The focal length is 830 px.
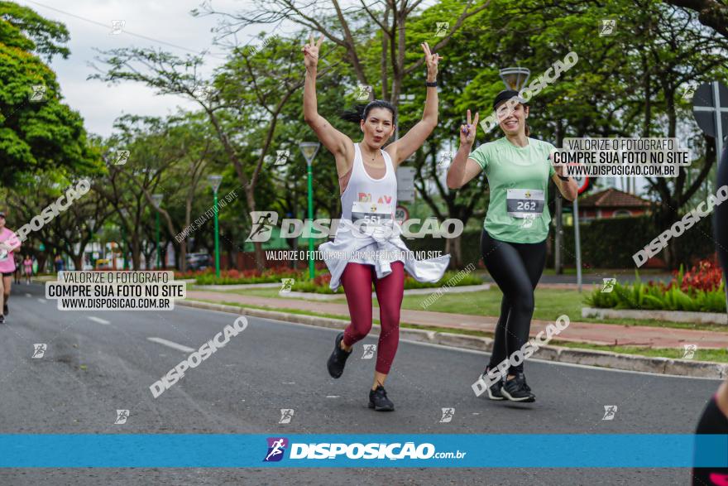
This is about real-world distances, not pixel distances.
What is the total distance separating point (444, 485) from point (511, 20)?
20230 mm

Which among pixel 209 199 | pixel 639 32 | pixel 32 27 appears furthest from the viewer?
pixel 209 199

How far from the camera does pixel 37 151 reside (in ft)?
97.8

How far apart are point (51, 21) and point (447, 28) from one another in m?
19.3

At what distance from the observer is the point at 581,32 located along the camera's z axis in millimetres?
22703

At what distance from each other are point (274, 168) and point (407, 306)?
87.3 ft

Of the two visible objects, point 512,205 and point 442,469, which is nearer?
point 442,469

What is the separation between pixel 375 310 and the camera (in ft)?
49.9

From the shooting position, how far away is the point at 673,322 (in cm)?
1110

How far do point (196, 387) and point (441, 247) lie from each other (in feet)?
143

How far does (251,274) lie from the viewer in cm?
3112

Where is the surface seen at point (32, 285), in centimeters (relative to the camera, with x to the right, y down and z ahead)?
(-1612, 205, 4025)

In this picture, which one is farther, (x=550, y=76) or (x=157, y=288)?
(x=550, y=76)

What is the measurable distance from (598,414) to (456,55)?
82.2 ft

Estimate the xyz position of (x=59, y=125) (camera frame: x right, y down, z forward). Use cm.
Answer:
(-1078, -417, 2934)

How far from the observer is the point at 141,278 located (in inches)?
500

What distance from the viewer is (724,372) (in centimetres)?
717

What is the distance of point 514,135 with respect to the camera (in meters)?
5.66

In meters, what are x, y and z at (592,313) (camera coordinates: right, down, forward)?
(3.42, 1.05, 12.36)

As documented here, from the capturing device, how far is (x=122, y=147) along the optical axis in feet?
131

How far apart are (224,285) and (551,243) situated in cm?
1590

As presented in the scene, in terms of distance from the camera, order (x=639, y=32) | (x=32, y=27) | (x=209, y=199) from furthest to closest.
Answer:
(x=209, y=199) > (x=32, y=27) > (x=639, y=32)

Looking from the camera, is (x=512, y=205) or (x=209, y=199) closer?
(x=512, y=205)
